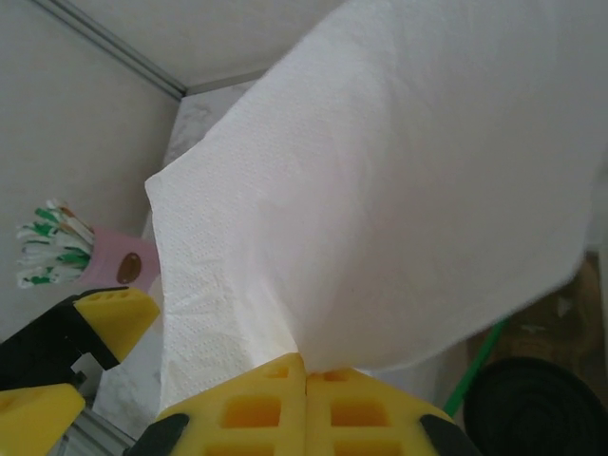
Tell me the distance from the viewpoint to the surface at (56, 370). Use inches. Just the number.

10.2

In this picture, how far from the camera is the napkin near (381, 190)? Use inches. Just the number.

3.9

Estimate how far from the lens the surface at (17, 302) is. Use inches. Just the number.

26.9

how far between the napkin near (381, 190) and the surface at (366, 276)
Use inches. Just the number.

0.9

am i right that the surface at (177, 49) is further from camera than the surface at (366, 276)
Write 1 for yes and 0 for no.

1

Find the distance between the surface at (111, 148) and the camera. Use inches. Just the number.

31.7

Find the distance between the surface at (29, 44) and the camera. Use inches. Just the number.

26.4

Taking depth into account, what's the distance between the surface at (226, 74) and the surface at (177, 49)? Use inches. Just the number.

4.3

